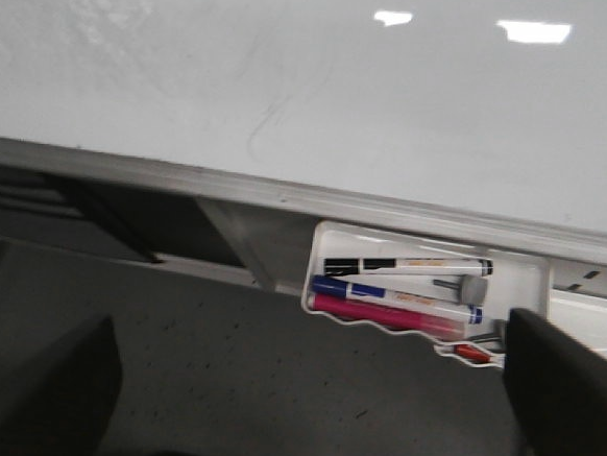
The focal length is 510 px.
[INFO] the point at (108, 106) or the point at (562, 50) farther away: The point at (108, 106).
[INFO] deeper of the point at (347, 454) and the point at (520, 369): The point at (347, 454).
[INFO] range delta the point at (41, 307) minus the point at (220, 30): 0.943 m.
[INFO] Distance (the point at (347, 454), the point at (108, 106)): 0.896 m.
[INFO] the point at (301, 176) depth from viewpoint: 0.308 m.
